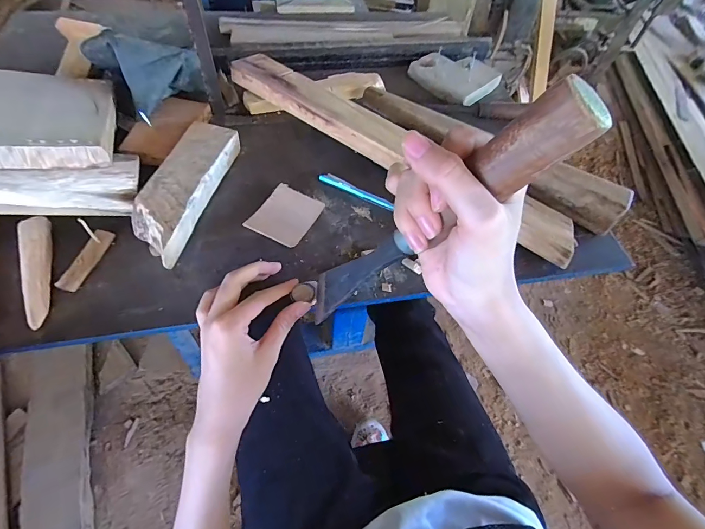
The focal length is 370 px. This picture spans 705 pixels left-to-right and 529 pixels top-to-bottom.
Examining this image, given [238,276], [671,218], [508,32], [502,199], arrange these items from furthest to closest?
1. [671,218]
2. [508,32]
3. [238,276]
4. [502,199]

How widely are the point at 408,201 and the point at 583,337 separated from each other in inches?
51.97

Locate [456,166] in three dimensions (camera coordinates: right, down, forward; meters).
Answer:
(0.051, -0.048, 0.182)

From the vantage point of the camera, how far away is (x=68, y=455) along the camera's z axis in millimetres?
878

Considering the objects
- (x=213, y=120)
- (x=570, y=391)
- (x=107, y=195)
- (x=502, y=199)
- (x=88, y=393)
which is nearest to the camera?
(x=502, y=199)

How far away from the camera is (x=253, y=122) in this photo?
0.518 metres

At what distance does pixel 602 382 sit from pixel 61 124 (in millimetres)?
1423

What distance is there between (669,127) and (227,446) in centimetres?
221.8

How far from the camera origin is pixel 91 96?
1.374 feet

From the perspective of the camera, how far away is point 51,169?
1.158 feet

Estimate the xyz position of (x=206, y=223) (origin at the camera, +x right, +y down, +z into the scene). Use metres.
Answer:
(-0.159, -0.045, 0.406)

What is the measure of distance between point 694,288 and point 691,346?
0.885ft

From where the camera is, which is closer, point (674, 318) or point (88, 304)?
point (88, 304)

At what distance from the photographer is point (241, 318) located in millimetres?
310

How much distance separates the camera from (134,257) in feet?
1.233

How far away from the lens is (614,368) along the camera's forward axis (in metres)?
1.199

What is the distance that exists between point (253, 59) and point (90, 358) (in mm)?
938

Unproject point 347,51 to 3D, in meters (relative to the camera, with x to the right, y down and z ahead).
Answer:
(-0.008, -0.340, 0.593)

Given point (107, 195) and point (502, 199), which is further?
point (107, 195)

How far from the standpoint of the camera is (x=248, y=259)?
385 mm

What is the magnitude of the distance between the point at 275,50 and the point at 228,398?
19.92 inches

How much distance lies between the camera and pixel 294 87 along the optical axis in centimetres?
47.8
